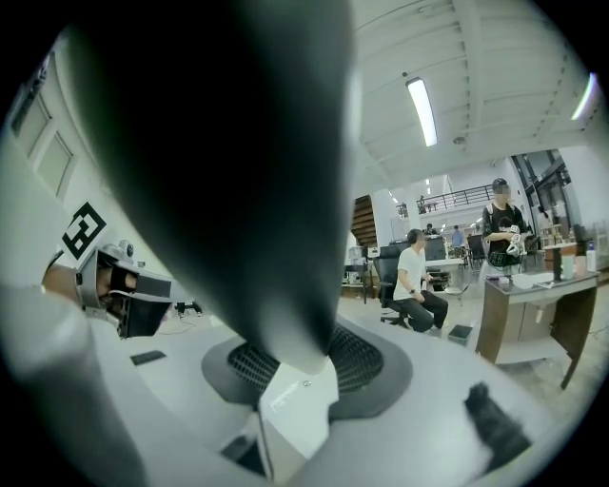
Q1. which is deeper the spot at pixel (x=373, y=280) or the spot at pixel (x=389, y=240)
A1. spot at pixel (x=389, y=240)

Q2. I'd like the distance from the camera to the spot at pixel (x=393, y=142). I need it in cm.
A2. 203

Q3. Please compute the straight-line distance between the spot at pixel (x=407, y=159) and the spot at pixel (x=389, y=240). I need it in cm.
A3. 233

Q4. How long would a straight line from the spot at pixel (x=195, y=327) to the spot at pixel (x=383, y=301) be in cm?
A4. 296

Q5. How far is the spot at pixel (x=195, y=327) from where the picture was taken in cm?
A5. 188

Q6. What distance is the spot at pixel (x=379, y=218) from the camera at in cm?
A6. 363

